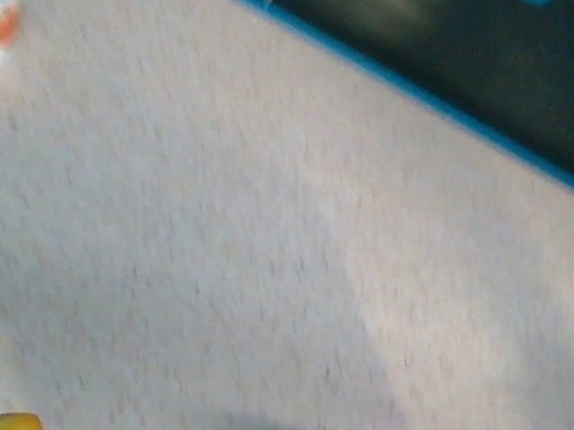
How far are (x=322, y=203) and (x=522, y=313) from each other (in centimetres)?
22.8

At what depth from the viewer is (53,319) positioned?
0.320 m

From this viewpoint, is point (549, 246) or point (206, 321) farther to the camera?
point (549, 246)

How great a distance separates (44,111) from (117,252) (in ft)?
0.355

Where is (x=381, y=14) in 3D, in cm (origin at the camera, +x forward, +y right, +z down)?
(61.4, 10.0, -21.1)

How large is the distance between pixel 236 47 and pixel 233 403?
0.319m

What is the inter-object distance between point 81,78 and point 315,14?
0.952 ft

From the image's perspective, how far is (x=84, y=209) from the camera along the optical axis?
36.5 centimetres

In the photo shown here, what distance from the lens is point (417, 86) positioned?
2.221 ft

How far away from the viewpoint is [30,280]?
325 millimetres

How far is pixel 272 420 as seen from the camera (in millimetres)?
351

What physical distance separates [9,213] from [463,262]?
0.376m

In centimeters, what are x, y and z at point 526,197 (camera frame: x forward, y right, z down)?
(65.7, 27.7, -2.1)

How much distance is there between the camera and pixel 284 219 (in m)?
0.445

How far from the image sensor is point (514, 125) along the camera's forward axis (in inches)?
28.07

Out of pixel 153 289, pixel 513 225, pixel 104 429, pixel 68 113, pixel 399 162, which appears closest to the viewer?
pixel 104 429

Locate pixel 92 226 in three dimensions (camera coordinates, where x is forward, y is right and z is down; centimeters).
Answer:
(36.2, -11.7, 0.8)

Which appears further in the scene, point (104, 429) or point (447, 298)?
point (447, 298)

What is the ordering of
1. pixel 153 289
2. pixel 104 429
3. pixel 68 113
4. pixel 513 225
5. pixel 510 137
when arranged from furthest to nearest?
1. pixel 510 137
2. pixel 513 225
3. pixel 68 113
4. pixel 153 289
5. pixel 104 429

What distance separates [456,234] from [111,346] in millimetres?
345

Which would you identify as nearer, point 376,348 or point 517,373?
point 376,348

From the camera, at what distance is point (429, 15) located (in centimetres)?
61.0

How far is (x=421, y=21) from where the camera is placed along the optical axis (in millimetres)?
616
